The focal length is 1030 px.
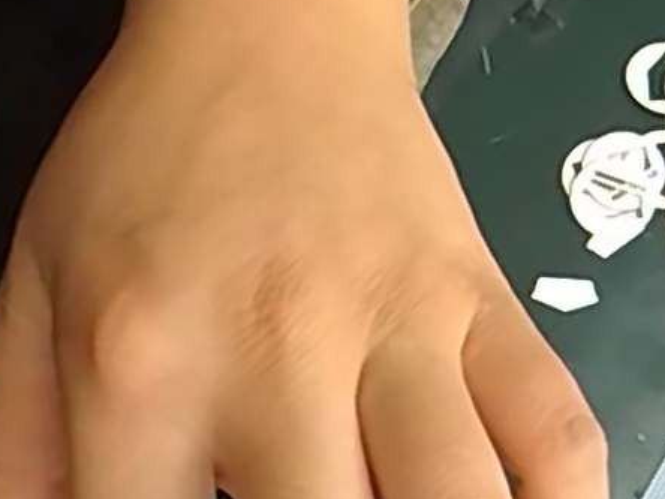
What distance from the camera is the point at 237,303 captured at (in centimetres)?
15.6

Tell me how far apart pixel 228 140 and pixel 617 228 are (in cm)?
9.2

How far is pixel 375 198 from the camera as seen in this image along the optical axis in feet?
0.568

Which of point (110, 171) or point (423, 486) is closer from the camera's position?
point (423, 486)

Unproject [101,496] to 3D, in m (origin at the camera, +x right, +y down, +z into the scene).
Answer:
(-0.034, 0.037, 0.158)

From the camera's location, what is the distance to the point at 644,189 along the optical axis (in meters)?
0.222

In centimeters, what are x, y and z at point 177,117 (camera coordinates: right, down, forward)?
(-2.6, -2.2, 17.9)

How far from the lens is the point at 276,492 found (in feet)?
0.475

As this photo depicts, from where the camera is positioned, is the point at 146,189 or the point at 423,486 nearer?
the point at 423,486

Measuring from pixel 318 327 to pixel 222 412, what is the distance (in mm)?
18

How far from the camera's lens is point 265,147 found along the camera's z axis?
175 mm

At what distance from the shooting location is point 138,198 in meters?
0.167

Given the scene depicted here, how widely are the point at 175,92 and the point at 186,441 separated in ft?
0.203

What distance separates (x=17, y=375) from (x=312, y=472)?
0.224ft

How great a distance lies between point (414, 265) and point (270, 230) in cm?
2.4

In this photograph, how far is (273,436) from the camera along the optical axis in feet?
0.483

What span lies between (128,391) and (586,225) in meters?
0.111

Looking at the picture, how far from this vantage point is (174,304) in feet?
0.508

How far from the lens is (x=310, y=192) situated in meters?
0.170

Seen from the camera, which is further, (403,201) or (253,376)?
(403,201)

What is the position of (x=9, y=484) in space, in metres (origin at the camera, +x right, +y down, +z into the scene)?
(-0.054, 0.039, 0.181)
